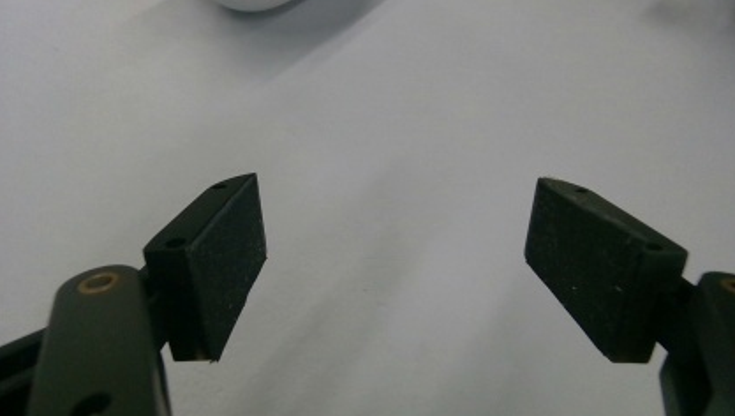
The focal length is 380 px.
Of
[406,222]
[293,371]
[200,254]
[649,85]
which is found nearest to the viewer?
[200,254]

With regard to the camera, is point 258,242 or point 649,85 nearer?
point 258,242

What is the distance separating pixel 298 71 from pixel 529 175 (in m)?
0.141

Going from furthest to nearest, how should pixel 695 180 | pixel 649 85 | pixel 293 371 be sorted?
1. pixel 649 85
2. pixel 695 180
3. pixel 293 371

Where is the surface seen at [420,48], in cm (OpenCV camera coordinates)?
(3.2, -9.7, 23.2)

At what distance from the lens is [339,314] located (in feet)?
0.544

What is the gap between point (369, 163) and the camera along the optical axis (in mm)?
199

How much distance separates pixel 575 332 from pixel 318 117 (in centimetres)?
16.4

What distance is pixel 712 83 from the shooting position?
0.781 feet

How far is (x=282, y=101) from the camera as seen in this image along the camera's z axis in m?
0.212

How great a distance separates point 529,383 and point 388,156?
123mm

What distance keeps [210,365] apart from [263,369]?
0.84 inches

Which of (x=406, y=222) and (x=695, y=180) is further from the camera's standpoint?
(x=695, y=180)

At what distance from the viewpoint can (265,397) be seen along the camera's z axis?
5.93 inches

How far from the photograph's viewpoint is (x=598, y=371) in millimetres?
162

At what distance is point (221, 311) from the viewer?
83 millimetres

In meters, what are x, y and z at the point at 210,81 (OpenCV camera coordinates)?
(-0.088, -0.071, 0.214)

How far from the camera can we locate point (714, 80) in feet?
0.786

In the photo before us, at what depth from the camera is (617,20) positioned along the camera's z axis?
255 millimetres

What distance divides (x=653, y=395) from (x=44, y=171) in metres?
0.295

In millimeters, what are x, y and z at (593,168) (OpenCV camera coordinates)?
(123, -22, 206)

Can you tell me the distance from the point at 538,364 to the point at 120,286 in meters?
0.159

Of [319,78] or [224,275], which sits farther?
[319,78]
